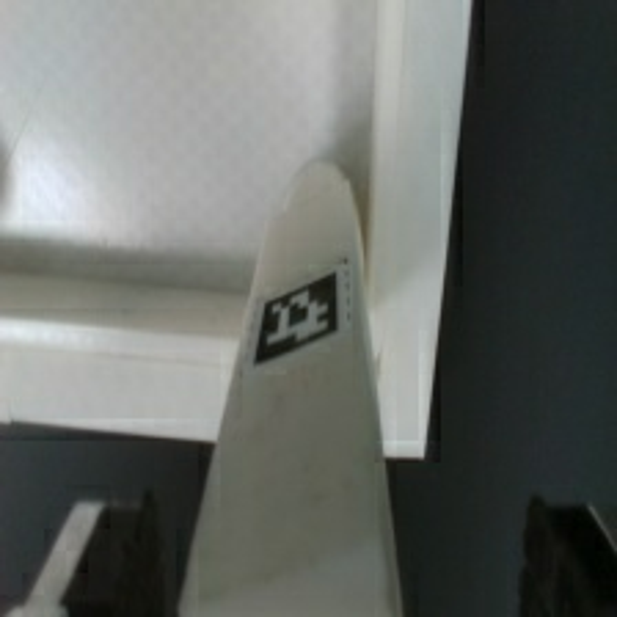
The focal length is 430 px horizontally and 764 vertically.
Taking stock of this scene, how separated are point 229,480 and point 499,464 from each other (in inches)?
6.92

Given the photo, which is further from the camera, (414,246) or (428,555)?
(428,555)

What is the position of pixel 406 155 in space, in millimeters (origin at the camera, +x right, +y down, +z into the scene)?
(33, -29, 153)

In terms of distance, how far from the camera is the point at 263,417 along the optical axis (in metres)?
0.085

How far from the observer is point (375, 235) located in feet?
0.528

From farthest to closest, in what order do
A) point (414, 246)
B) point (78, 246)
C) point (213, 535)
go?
1. point (78, 246)
2. point (414, 246)
3. point (213, 535)

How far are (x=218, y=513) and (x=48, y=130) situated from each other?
0.156 meters

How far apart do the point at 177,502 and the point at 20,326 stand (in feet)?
0.288

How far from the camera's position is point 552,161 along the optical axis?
180 mm

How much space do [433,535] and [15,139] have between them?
8.64 inches

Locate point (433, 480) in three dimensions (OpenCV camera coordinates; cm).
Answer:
(6.0, 5.0, 21.7)

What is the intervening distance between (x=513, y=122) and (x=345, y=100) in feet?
0.223

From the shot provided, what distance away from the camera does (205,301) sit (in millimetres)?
191

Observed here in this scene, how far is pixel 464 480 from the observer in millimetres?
217

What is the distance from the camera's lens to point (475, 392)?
20.5cm

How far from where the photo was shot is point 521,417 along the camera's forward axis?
208 millimetres

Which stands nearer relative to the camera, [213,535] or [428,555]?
[213,535]

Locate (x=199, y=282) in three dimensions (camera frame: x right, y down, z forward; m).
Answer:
(-0.051, -0.005, 0.195)

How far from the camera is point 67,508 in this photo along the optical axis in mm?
232

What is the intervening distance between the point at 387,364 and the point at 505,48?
0.273 feet

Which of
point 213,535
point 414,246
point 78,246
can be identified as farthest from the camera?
point 78,246

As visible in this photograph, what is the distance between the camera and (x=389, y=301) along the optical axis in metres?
0.166
